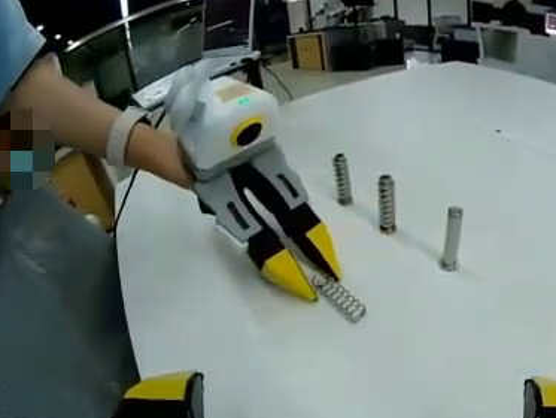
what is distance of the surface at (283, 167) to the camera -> Approximately 27.7 cm.
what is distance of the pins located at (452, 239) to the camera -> Approximately 21.4 cm.
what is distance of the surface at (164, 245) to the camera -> Approximately 37.7 cm.
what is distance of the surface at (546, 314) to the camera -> Approximately 16.3 cm.
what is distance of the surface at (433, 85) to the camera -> Approximately 70.2 cm.
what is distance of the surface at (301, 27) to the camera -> Approximately 538.1 cm.
